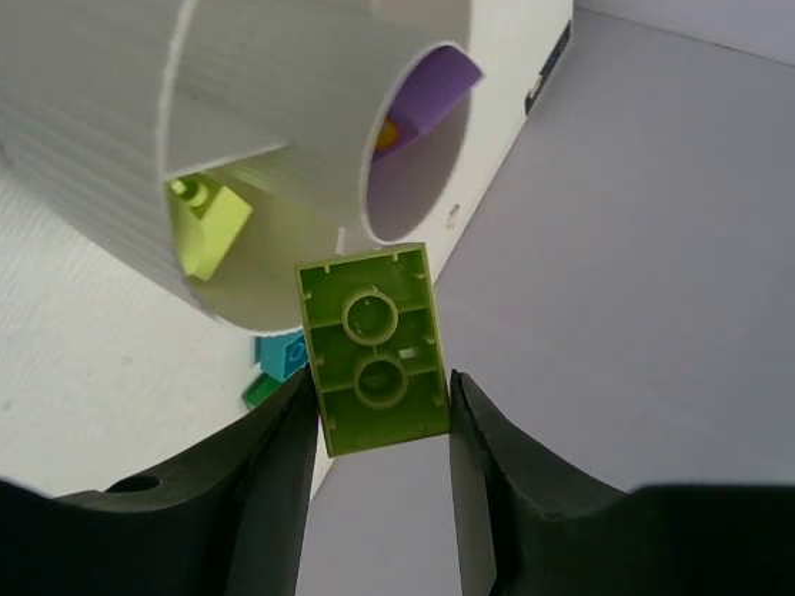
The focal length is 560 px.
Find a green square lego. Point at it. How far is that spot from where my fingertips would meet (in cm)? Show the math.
Where the fingertips would meet: at (383, 376), depth ≈ 14.9 cm
Green square lego: at (370, 322), depth ≈ 13.4 cm
Forward = object depth - fingertip depth = 13.4 - 14.9 = -1.5 cm
Right of the fingertips ≈ -0.2 cm
Down from the fingertips ≈ -1.4 cm
Distance = √(forward² + right² + down²) = √((-1.5)² + (-0.2)² + (-1.4)²) = 2.1 cm
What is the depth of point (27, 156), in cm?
14.6
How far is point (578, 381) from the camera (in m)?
0.553
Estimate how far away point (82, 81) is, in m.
0.120
